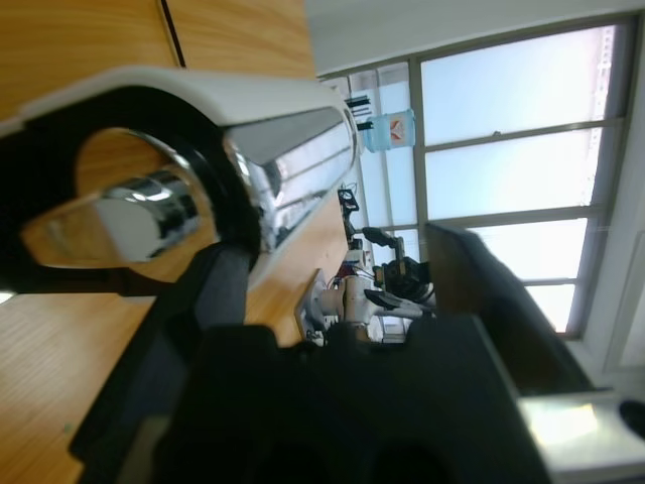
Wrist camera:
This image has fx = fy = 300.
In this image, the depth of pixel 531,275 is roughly 8 ft.
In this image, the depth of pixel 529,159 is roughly 7 ft.
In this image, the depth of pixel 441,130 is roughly 7 ft.
